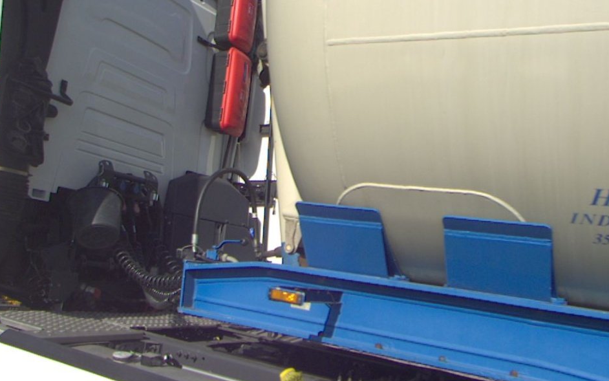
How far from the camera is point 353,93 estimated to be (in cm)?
209

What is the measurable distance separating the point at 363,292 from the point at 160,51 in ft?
8.45

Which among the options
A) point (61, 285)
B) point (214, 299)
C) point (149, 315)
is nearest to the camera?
point (214, 299)

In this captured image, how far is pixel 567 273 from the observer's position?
202 centimetres

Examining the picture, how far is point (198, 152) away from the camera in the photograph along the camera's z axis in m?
4.70

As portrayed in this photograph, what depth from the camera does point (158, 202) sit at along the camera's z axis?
4.19m

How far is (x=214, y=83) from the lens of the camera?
4.82 meters

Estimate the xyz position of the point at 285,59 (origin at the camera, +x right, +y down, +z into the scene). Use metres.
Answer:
(-0.07, -0.44, 2.30)

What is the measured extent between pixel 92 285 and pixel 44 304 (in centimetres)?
36

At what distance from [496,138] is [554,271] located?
1.52ft

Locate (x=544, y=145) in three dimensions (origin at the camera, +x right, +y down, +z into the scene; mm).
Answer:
(681, -121, 1848)

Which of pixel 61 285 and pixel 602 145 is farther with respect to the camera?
pixel 61 285

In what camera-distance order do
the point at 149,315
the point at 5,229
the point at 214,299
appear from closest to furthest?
the point at 214,299 < the point at 5,229 < the point at 149,315

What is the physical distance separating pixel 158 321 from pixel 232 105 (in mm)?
1681

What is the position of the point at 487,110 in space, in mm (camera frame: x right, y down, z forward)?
(535, -221, 1902)

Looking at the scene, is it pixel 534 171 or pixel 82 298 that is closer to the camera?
pixel 534 171

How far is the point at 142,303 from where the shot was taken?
4191 mm

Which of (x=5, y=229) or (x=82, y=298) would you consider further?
(x=82, y=298)

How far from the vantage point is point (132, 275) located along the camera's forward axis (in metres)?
4.58

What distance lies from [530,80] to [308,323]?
116 centimetres

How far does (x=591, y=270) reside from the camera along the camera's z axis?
2026 mm

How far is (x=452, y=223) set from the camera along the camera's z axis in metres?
2.16

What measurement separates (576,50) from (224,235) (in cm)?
335
